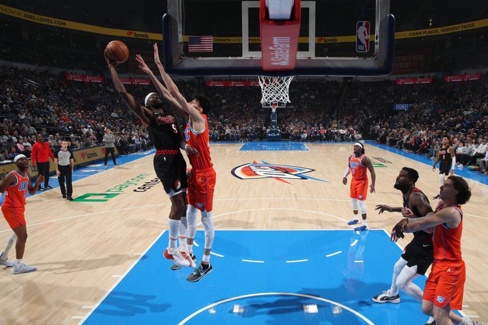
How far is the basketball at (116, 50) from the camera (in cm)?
380.3
